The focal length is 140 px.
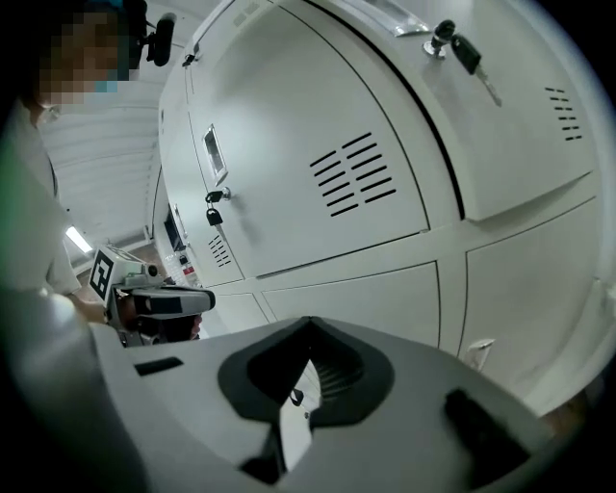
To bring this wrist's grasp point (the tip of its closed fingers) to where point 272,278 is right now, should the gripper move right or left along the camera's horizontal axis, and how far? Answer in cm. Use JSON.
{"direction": "left", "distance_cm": 5.1}

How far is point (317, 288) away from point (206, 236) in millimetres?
277

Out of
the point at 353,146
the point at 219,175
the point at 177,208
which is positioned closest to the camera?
the point at 353,146

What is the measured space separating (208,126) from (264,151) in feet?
0.55

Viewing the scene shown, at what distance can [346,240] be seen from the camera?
14.8 cm

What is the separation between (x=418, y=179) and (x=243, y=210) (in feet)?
0.70

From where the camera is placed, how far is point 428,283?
121mm

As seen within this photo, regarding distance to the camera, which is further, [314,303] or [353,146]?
[314,303]

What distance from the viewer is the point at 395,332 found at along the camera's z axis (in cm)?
15.5

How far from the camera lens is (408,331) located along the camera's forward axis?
0.478 ft

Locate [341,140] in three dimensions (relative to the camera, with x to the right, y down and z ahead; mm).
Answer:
(30, -99, 118)

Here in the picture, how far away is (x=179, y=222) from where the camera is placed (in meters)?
0.36

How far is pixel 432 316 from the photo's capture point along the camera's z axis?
0.416ft

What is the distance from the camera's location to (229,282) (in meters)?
0.30

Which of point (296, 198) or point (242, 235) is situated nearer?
point (296, 198)

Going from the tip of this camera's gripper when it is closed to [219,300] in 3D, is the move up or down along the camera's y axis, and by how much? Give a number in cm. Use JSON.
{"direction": "down", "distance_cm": 11.0}

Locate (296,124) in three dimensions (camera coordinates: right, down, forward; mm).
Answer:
(-14, -129, 129)

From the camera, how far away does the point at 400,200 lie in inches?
4.48

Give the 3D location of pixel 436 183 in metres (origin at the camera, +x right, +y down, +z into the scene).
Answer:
(0.108, -0.053, 0.095)

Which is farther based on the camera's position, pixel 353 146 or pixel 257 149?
pixel 257 149

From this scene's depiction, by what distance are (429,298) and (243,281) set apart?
294mm

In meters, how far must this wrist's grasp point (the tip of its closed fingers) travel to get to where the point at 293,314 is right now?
0.14

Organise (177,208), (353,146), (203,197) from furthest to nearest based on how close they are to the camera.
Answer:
(177,208)
(203,197)
(353,146)

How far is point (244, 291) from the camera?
0.28m

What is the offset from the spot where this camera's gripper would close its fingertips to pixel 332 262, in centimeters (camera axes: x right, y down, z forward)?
(3.3, -3.4, 5.7)

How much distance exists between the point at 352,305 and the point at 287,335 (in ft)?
0.38

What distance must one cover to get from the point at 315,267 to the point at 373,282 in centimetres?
7.1
